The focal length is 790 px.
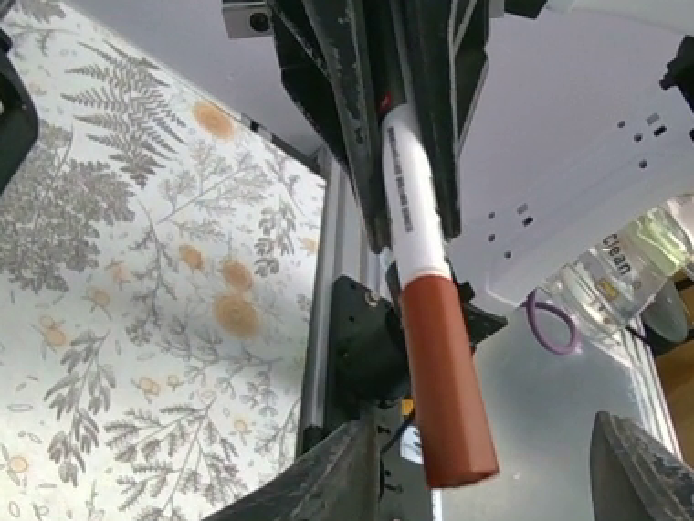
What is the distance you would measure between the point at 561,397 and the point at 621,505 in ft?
2.683

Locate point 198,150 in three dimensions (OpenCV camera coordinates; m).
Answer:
(-0.121, -0.091, 0.715)

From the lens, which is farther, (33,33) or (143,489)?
(33,33)

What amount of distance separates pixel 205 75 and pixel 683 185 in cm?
48.4

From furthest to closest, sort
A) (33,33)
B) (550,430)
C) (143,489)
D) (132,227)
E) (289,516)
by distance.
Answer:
(550,430)
(33,33)
(132,227)
(143,489)
(289,516)

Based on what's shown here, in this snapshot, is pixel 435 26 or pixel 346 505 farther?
pixel 435 26

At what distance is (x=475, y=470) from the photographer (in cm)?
12.3

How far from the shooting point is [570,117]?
2.823ft

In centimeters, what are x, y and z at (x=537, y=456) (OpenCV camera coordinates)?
(19.3, 19.8, 76.6)

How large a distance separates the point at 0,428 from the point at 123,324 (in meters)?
0.113

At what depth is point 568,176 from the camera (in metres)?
0.517

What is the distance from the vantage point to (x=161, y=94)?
73.0 cm

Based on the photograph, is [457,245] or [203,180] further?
[203,180]

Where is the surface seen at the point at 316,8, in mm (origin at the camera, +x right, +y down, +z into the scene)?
(-5, -53, 177)

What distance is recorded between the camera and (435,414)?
0.130 meters

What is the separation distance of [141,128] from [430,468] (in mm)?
601

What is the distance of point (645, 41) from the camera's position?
2.597 ft

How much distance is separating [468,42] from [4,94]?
0.439m

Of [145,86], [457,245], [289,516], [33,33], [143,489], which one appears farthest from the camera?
[145,86]

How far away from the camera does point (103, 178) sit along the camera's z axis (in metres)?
0.623

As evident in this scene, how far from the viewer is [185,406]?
0.540 meters

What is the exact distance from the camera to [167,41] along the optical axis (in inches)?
30.60

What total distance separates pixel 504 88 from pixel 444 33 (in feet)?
2.294
